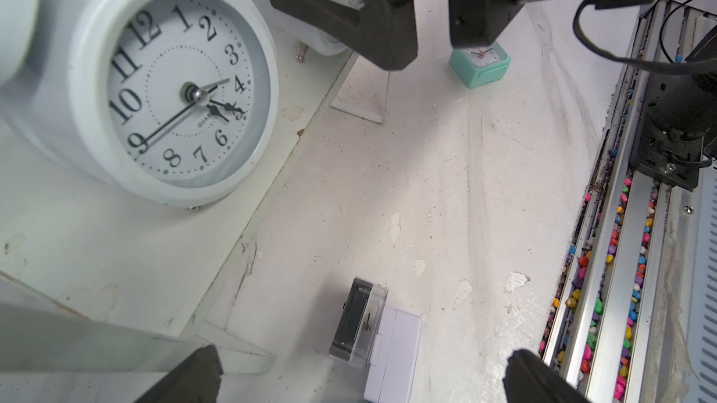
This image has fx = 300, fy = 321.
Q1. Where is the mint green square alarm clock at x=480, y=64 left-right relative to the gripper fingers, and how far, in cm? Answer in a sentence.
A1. The left/right gap between the gripper fingers and the mint green square alarm clock at x=480, y=64 measures 15.7 centimeters right.

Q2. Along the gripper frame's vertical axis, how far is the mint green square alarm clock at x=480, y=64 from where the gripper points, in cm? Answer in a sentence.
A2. In the gripper frame, the vertical correction needed to align with the mint green square alarm clock at x=480, y=64 is 5.9 centimeters up.

